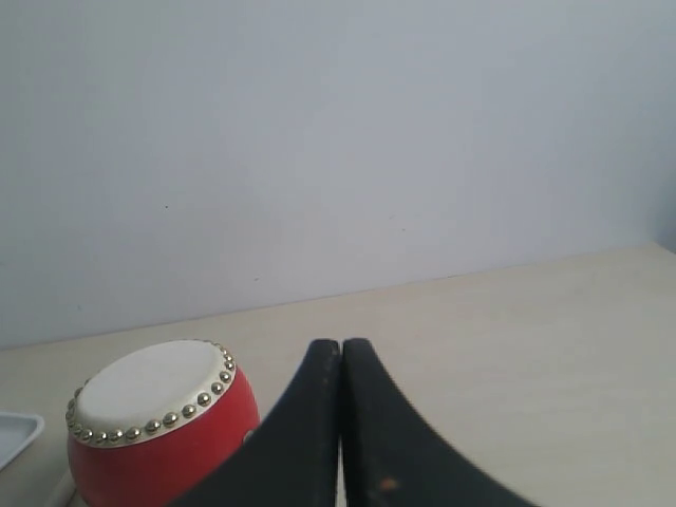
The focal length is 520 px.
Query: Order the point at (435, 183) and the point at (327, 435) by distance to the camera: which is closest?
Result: point at (327, 435)
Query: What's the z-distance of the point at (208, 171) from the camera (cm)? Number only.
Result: 63.4
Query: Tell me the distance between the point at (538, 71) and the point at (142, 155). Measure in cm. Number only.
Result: 47.3
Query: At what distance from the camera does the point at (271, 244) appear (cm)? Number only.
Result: 67.3
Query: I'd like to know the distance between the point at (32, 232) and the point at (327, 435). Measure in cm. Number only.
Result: 69.5
